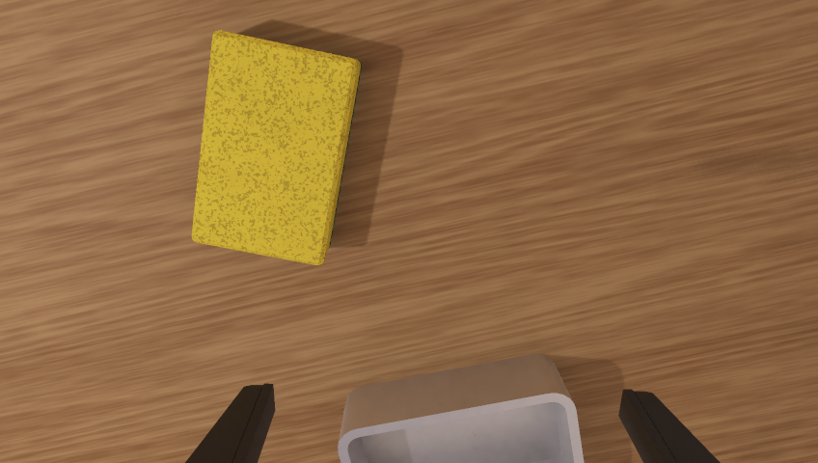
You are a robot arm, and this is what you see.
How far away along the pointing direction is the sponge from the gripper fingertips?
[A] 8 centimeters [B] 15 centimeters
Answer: B
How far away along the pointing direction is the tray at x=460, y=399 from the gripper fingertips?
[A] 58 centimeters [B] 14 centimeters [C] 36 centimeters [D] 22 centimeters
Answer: B
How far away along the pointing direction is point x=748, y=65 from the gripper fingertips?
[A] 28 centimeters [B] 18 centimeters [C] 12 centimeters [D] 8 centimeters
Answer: B
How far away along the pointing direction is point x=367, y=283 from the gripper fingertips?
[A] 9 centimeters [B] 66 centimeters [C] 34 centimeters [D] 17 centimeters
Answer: D
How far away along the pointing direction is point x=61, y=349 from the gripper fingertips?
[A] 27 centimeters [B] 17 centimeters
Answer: B
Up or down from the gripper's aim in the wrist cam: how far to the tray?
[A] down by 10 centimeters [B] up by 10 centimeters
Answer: A
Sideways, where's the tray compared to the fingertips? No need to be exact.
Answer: right by 2 centimeters
